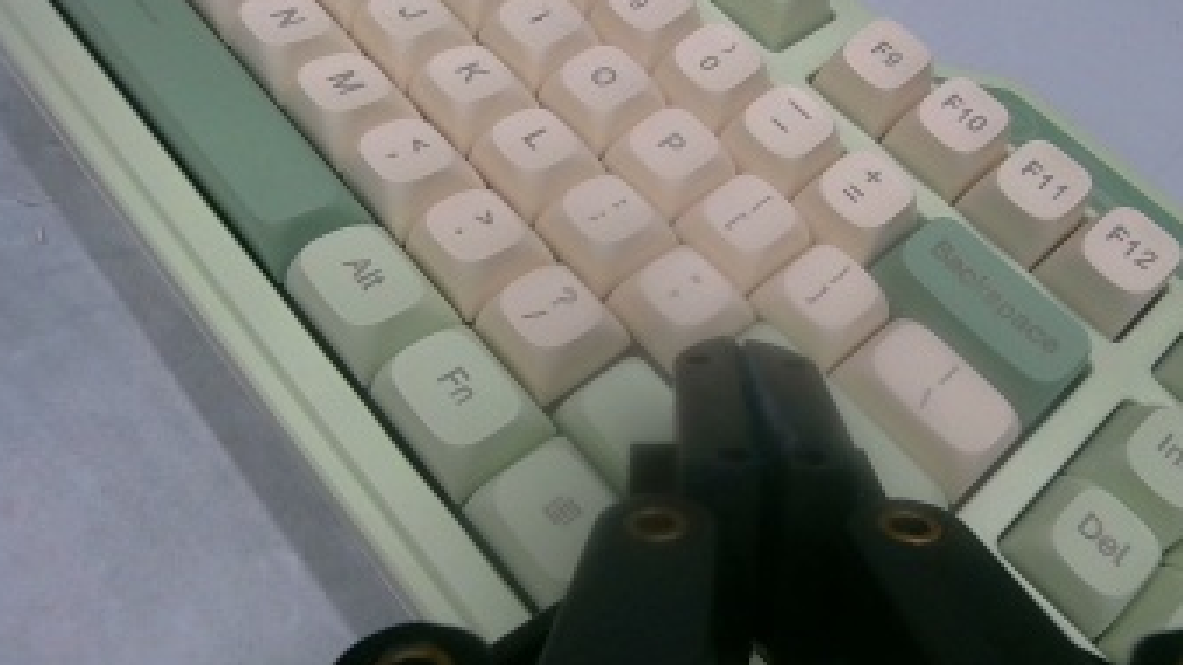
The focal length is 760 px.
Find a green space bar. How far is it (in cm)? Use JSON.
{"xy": [236, 141], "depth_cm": 12.1}
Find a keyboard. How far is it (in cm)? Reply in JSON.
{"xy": [481, 180], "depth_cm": 12.7}
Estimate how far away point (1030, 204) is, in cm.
13.3
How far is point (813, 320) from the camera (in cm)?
12.1
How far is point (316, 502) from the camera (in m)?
0.124
